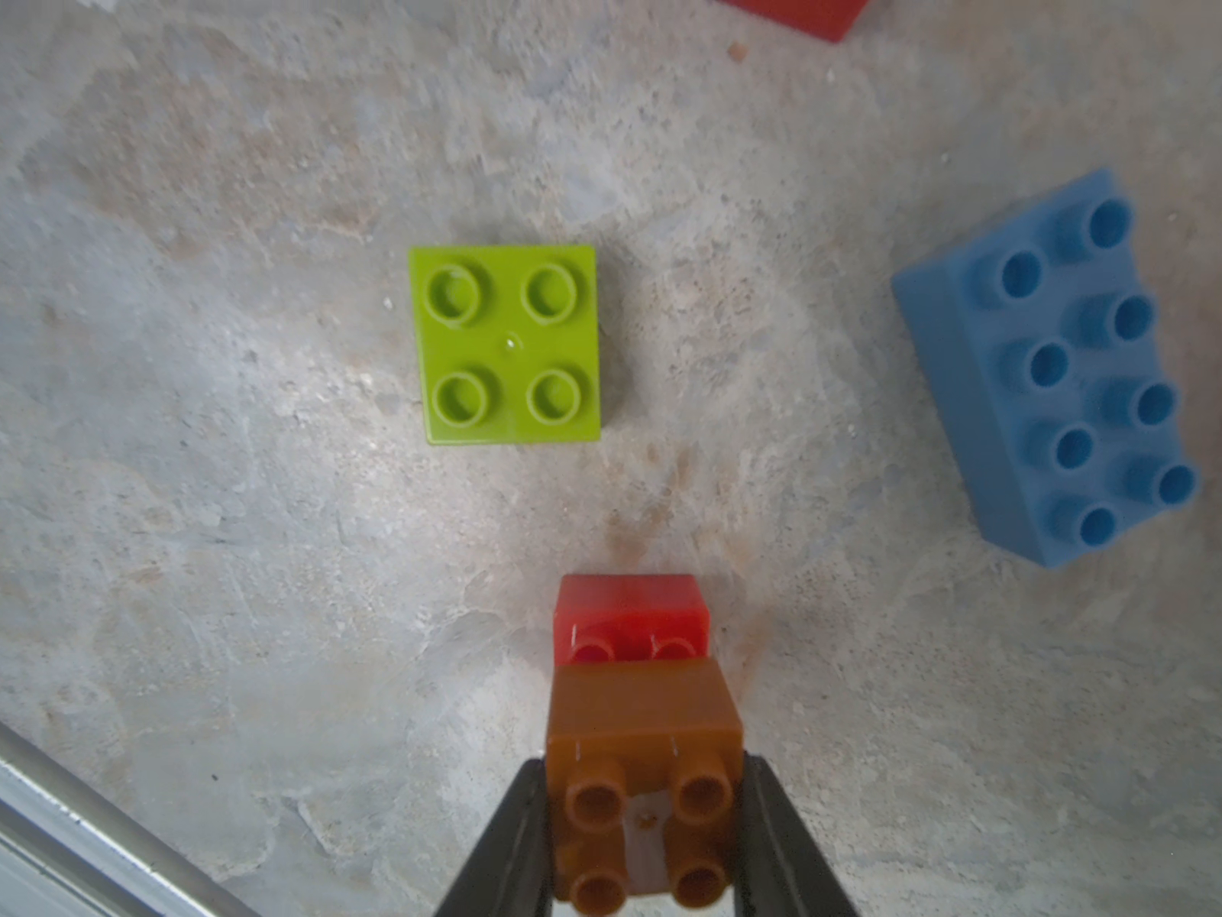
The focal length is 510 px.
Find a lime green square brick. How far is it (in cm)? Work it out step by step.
Pixel: (502, 300)
Edge pixels: (418, 347), (597, 341)
Size in the image = √((597 - 418)² + (347 - 341)²) = 179 px
Actual size ≈ 3.1 cm
Distance from the camera = focal length · actual size / size in the image = 510 · 3.1 / 179 = 8.8 cm
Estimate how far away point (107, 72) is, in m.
0.097
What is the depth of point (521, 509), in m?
0.119
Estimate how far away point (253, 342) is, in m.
0.108
